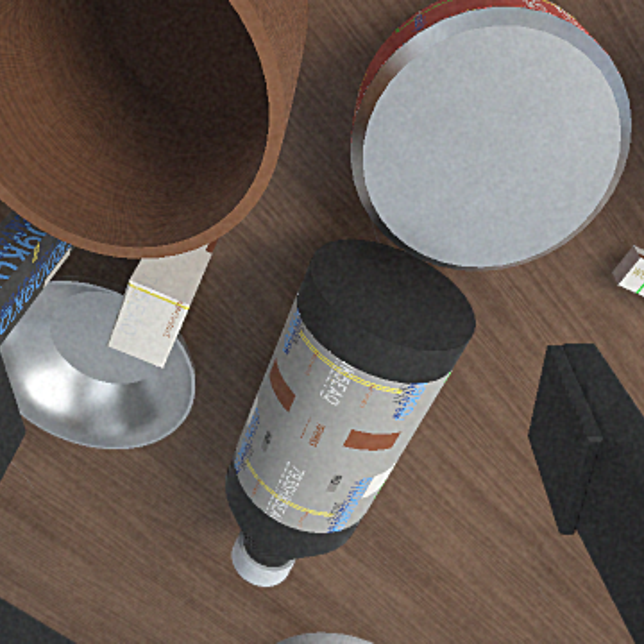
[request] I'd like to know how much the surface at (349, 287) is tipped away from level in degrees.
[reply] 90 degrees
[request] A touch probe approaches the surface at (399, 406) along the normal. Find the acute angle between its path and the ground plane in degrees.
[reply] 65 degrees
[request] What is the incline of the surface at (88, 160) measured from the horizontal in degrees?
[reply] 88 degrees
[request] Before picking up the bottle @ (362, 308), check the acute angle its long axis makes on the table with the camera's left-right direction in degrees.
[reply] 71 degrees
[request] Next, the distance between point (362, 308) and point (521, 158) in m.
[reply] 0.068 metres
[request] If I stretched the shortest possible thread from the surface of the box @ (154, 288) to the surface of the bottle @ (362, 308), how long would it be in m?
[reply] 0.034 metres
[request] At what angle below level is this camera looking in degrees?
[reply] 55 degrees
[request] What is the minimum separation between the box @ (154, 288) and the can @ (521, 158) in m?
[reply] 0.057 metres
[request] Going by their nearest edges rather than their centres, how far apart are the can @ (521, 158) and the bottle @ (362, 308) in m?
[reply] 0.015 metres
